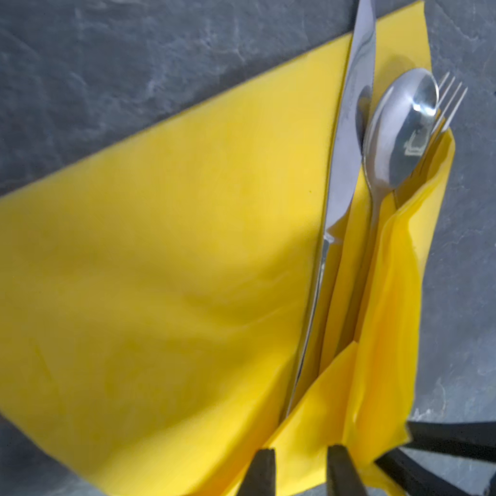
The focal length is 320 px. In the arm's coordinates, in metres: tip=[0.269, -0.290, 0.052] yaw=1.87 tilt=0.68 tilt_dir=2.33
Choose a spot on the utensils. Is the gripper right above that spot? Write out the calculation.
Utensils: at (402, 129)
Going straight down, the gripper lands at: (237, 414)
Error right in the image ≈ 0.067 m
Error up in the image ≈ 0.100 m
Image right, in the arm's axes = (cos(yaw), sin(yaw)) = (cos(1.87), sin(1.87)) = (-0.295, 0.956)
Image up, in the arm's axes = (-sin(yaw), cos(yaw)) = (-0.956, -0.295)
Move = error right × image right + error up × image up = 0.067 × (-0.295, 0.956) + 0.100 × (-0.956, -0.295) = (-0.115, 0.035) m
Goal = tip + move = (0.269, -0.290) + (-0.115, 0.035) = (0.154, -0.255) m
Distance to move = √((-0.115)² + 0.035²) = 0.120 m
Lined up (within 0.02 m)? 0.120 ≥ 0.02, so no
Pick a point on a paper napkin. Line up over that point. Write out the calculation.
Paper napkin: at (128, 274)
Going straight down, the gripper lands at: (237, 414)
Error right in the image ≈ -0.033 m
Error up in the image ≈ 0.053 m
Image right, in the arm's axes = (cos(yaw), sin(yaw)) = (cos(1.87), sin(1.87)) = (-0.295, 0.956)
Image up, in the arm's axes = (-sin(yaw), cos(yaw)) = (-0.956, -0.295)
Move = error right × image right + error up × image up = -0.033 × (-0.295, 0.956) + 0.053 × (-0.956, -0.295) = (-0.041, -0.047) m
Goal = tip + move = (0.269, -0.290) + (-0.041, -0.047) = (0.228, -0.337) m
Distance to move = √((-0.041)² + (-0.047)²) = 0.062 m
Lined up before moving (within 0.02 m)? 0.062 ≥ 0.02, so no
